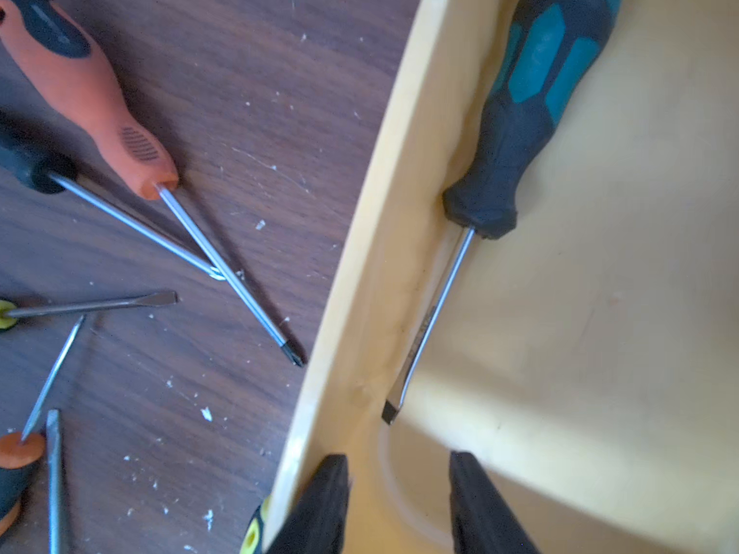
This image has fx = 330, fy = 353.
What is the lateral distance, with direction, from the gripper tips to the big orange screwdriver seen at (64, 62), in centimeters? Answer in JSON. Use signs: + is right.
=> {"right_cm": -13.8}
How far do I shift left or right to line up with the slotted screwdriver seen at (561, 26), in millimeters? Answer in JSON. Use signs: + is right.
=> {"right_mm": 47}
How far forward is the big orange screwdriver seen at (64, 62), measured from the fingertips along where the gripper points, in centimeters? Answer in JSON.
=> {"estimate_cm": 9.5}
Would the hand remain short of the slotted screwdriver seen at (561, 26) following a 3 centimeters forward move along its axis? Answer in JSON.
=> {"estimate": true}
